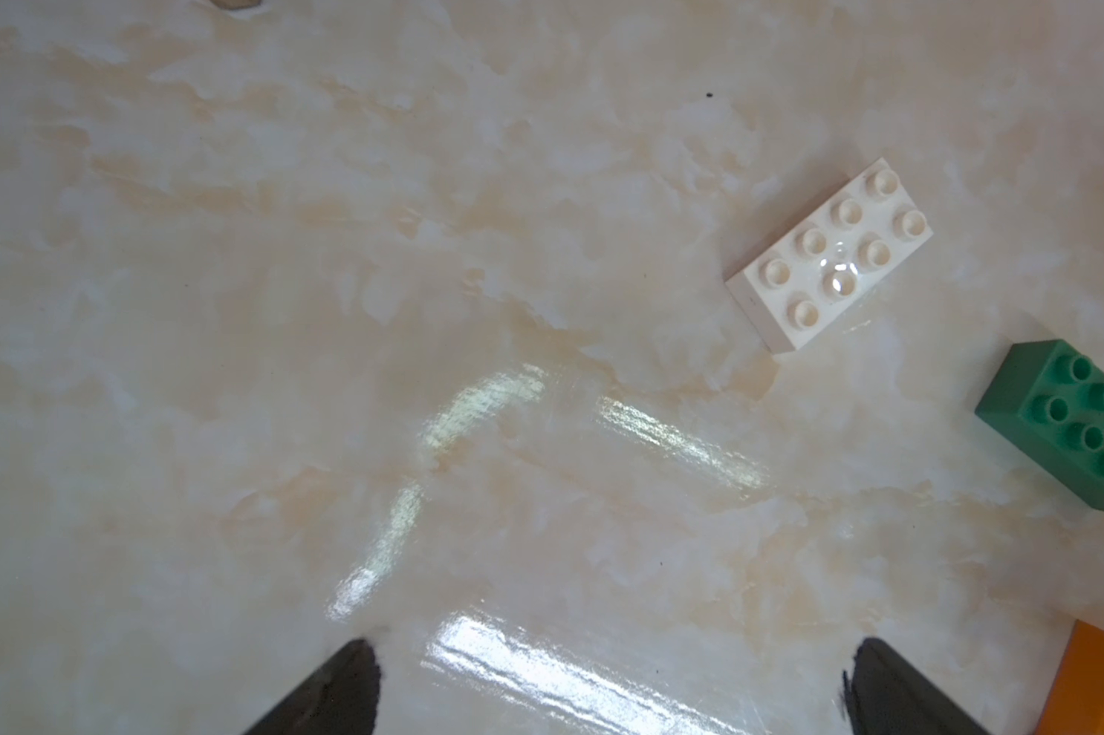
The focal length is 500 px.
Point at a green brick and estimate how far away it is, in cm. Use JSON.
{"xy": [1070, 418], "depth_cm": 17.8}
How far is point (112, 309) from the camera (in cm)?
16.3
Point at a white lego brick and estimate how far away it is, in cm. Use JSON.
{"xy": [858, 235], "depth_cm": 17.0}
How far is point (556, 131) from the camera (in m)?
0.18
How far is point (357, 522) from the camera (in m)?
0.17
